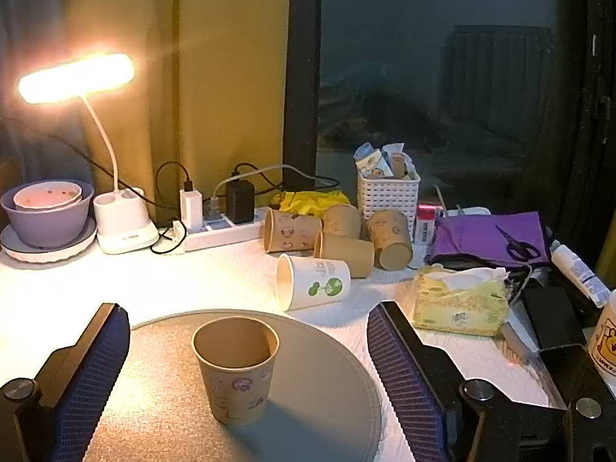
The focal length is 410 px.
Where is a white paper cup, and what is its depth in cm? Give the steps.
Location: (307, 283)
Edges: (313, 257), (313, 305)
Apparent size = 305 - 257 = 48 px
Physical size ≈ 6.0 cm
Distance from the camera = focal length · physical size / apparent size = 410 · 6.0 / 48 = 51.2 cm
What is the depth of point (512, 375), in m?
0.355
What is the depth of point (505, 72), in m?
0.871
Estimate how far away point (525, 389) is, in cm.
33.0
